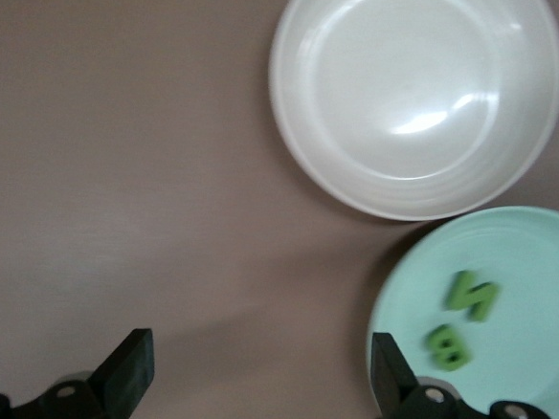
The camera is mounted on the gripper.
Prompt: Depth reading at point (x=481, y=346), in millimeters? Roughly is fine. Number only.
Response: 274

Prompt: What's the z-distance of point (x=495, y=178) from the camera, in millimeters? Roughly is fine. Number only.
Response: 261

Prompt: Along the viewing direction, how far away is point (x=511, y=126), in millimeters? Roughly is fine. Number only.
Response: 264

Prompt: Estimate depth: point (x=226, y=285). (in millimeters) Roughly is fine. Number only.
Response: 282

